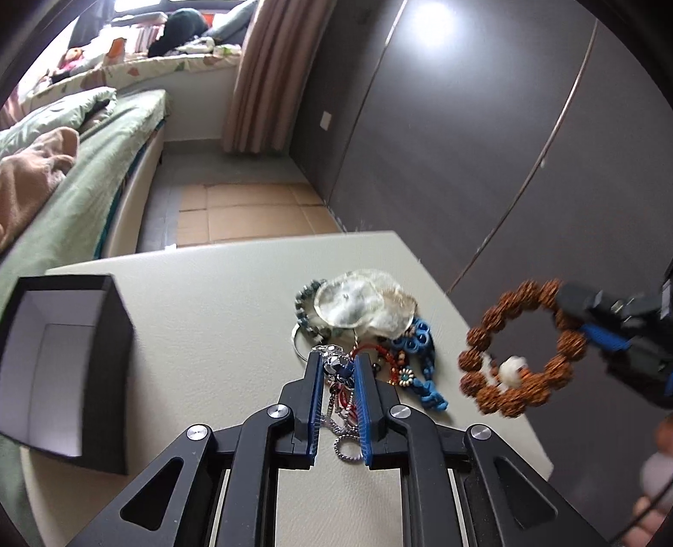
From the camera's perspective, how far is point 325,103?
1.16m

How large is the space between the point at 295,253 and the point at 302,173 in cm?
133.1

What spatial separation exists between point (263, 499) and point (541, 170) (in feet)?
2.12

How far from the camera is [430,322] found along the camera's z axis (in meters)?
0.25

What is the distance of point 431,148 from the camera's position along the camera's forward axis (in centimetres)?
67.2

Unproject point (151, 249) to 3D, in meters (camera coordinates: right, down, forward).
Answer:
(-0.647, -0.095, 0.759)

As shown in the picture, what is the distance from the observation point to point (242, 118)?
4.003 ft

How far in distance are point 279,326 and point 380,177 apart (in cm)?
80.9

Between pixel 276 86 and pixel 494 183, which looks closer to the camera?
pixel 494 183

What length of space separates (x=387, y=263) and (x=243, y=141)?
1406mm

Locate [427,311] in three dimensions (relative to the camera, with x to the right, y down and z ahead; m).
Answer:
(0.093, 0.038, 0.259)

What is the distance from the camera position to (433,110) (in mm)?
633

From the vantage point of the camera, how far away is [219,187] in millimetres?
1138

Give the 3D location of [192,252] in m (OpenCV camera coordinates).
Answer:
(-0.139, -0.023, 0.229)

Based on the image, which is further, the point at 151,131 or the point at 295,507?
the point at 151,131

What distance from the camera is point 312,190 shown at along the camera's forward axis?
133.5cm

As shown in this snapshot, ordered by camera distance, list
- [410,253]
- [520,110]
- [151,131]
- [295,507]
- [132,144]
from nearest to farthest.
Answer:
[295,507]
[410,253]
[520,110]
[132,144]
[151,131]

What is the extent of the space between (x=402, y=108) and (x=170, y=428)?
0.95 m

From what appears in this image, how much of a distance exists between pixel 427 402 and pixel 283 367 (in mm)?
114

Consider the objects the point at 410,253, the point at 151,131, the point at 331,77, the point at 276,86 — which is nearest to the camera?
the point at 410,253

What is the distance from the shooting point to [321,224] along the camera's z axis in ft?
3.68

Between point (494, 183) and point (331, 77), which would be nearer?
point (494, 183)

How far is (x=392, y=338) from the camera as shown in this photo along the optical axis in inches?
8.40
